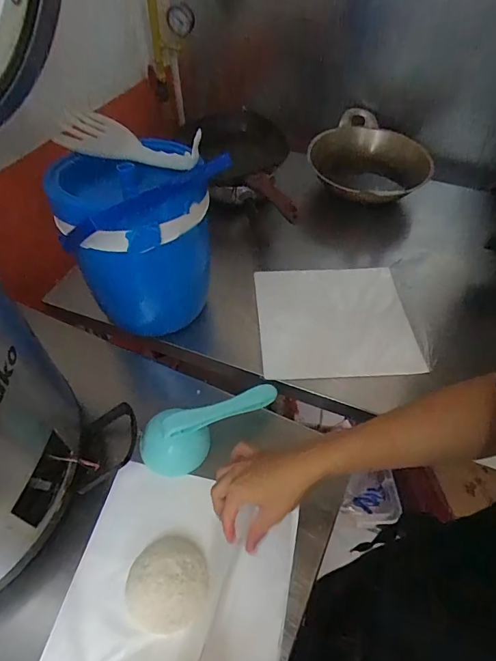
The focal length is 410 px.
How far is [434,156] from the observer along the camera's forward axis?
1.127 meters

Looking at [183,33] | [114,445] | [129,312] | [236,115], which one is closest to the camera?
[114,445]

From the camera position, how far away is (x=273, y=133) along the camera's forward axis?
4.215 feet

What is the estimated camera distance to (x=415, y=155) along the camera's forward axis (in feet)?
3.534

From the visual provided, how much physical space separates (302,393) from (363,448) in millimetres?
257

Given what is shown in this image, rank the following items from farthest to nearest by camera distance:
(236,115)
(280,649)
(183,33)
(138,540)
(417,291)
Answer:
(236,115) → (183,33) → (417,291) → (138,540) → (280,649)

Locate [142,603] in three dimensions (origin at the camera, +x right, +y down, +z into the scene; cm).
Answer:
(-11.3, 29.4, 44.5)

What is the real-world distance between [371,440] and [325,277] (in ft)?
1.510

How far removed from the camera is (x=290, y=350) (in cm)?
70.4

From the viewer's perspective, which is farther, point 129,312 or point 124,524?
point 129,312

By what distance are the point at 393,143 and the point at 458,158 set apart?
0.269 meters

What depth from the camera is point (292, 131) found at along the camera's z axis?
1.254 metres

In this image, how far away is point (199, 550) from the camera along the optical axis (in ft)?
1.675

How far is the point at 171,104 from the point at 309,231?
0.707 meters

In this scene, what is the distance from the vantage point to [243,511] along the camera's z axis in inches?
17.62

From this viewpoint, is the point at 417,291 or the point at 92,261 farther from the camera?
the point at 417,291

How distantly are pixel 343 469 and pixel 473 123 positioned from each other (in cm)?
90.5

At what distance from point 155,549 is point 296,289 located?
0.504m

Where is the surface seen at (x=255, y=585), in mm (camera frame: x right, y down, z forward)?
(9, 302, 491)

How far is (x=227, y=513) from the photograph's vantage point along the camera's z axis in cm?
45.6

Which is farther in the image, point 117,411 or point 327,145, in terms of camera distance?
point 327,145

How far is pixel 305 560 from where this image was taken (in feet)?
1.672

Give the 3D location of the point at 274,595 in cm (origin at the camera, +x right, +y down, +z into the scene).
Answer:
(3.1, 30.9, 48.4)
